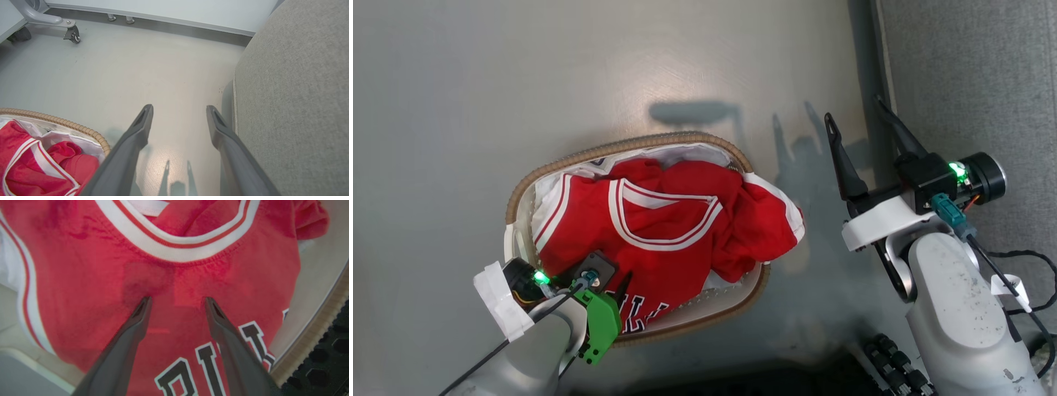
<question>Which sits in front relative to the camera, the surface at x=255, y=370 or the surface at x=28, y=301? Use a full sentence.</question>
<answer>Between the surface at x=255, y=370 and the surface at x=28, y=301, the one that comes first in depth is the surface at x=255, y=370.</answer>
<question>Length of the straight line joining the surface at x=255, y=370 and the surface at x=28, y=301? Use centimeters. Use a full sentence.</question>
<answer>The vector from the surface at x=255, y=370 to the surface at x=28, y=301 has a length of 15 cm.</answer>
